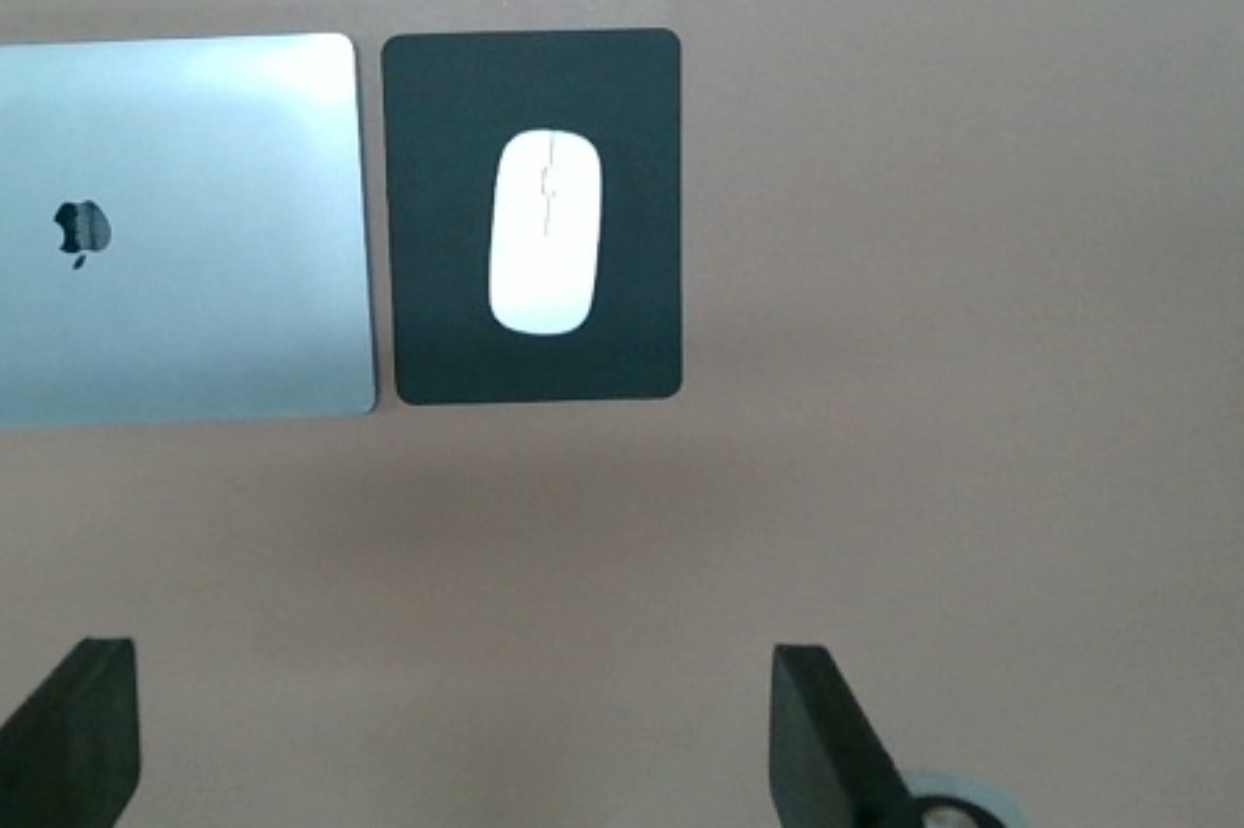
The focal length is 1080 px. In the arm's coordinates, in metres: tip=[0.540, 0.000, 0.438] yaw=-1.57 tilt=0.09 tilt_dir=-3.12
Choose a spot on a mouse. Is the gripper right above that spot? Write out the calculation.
Mouse: pixel (545, 232)
Spot straight below the gripper: (504, 235)
Error right in the picture ≈ 0.023 m
Error up in the picture ≈ 0.002 m
Picture right, in the arm's axes = (cos(yaw), sin(yaw)) = (cos(-1.57), sin(-1.57)) = (0.001, -1.000)
Picture up, in the arm's axes = (-sin(yaw), cos(yaw)) = (1.000, 0.001)
Move = error right × picture right + error up × picture up = 0.023 × (0.001, -1.000) + 0.002 × (1.000, 0.001) = (0.002, -0.023) m
New position = tip + move = (0.540, 0.000) + (0.002, -0.023) = (0.542, -0.023) m
Distance to move = √(0.002² + (-0.023)²) = 0.023 m
Lined up (within 0.02 m)? 0.023 ≥ 0.02, so no
